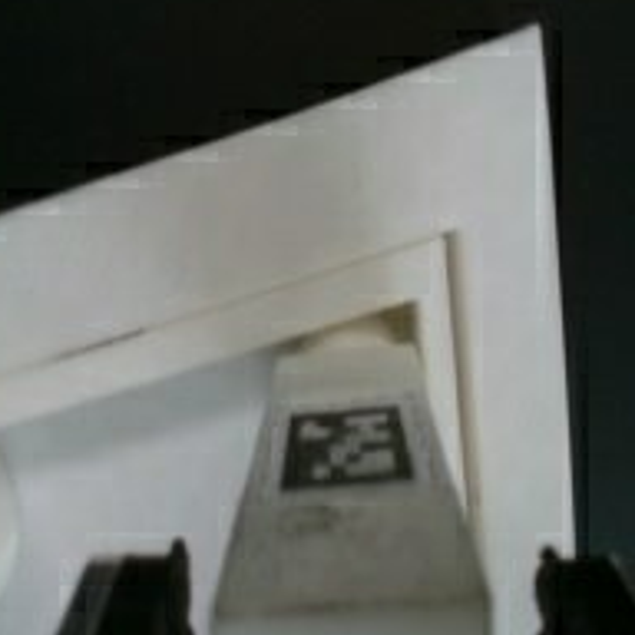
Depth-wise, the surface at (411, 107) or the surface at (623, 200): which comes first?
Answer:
the surface at (411, 107)
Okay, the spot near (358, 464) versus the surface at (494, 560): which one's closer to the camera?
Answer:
the spot near (358, 464)
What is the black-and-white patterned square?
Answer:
A fiducial marker tag
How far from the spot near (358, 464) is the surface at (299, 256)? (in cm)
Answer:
about 4.7 cm
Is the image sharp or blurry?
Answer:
Somewhat blurry
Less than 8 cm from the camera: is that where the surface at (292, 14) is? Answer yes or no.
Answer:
no
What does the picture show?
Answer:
A close view of a pale, tapered piece with a square marker on it, in the corner of a white framed object against a dark background, with dark gripper tips at the bottom edge.
